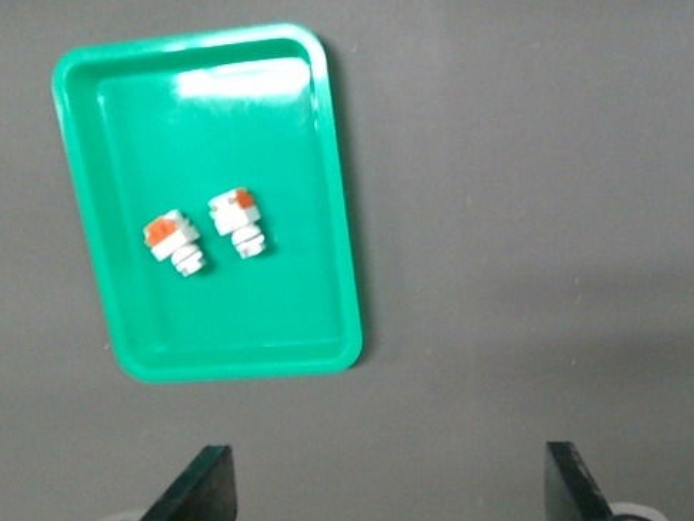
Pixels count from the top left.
Give me the width of the green tray, please.
260 mm wide.
